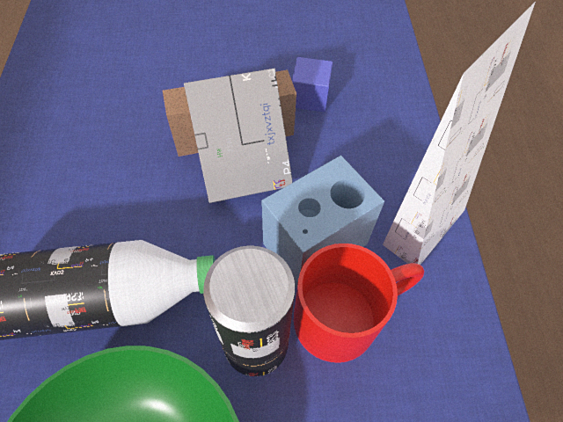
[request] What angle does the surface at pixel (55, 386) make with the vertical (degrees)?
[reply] 24
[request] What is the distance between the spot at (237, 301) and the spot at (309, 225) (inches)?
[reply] 4.3
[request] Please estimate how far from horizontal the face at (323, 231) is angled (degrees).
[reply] 0
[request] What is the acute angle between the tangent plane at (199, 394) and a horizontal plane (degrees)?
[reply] 55
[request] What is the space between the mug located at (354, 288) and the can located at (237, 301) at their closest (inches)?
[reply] 0.3
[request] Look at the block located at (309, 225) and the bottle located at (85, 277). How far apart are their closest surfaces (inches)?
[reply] 2.0
